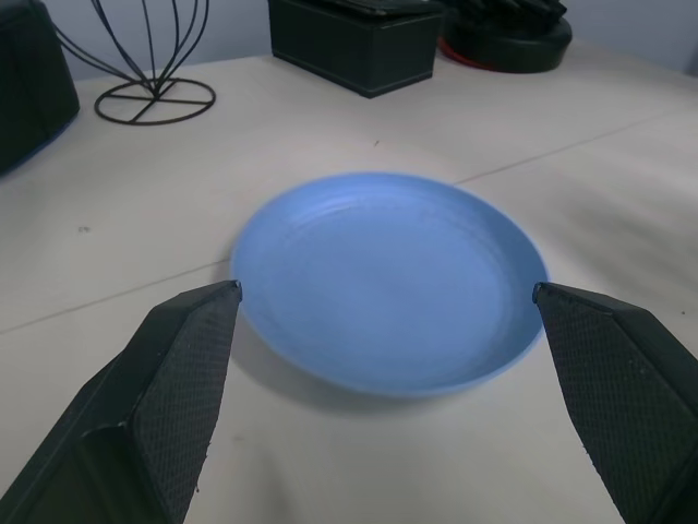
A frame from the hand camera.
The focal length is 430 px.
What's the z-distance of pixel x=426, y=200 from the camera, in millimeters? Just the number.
331
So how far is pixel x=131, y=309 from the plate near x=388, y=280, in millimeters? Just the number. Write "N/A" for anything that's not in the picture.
156
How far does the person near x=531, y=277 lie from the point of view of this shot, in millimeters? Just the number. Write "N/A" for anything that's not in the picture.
N/A
